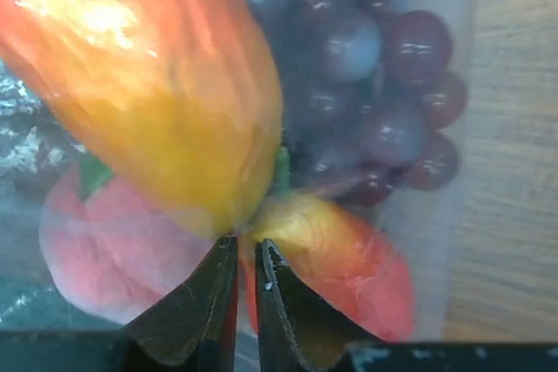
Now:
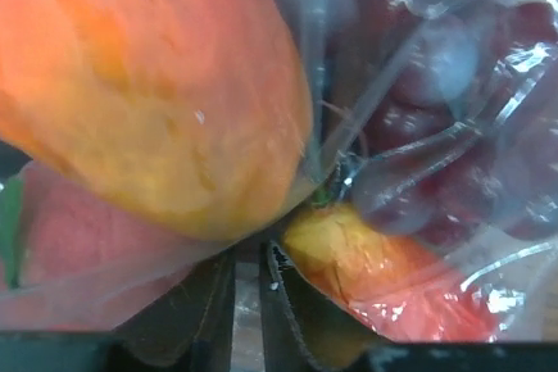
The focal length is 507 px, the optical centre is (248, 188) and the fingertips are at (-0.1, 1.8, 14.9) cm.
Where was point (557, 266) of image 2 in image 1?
[456, 220]
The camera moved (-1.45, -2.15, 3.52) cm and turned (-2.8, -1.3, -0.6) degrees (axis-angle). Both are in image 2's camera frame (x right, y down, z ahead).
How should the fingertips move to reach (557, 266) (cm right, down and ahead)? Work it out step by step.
In image 1: (456, 220)
Lens distortion: small
Corrected for the turn = (456, 220) rotated by (2.8, 1.3, 0.6) degrees = (469, 198)
Disparity in x = 469 - 557 = -88 px
Pixels from centre = 469 - 248 = 221 px
Depth = (focal length * move right - pixels from centre * move ahead) / disparity = (507 * (-1.45) - 221 * 3.52) / (-88) = (-735.15 - 777.92) / (-88) = -1513.07 / (-88) = 17.2 cm
Right of the camera = (x - centre x) * depth / focal length = (557 - 248) * 17.2 / 507 = 10.5 cm
Down from the camera = (y - centre y) * depth / focal length = (266 - 188) * 17.2 / 507 = 2.6 cm
Offset = (right, down, depth) - fingertips = (10.5, 2.6, 17.2) - (-0.1, 1.8, 14.9) = (10.6, 0.8, 2.3) cm
Would closing now pinch that exact spot? no
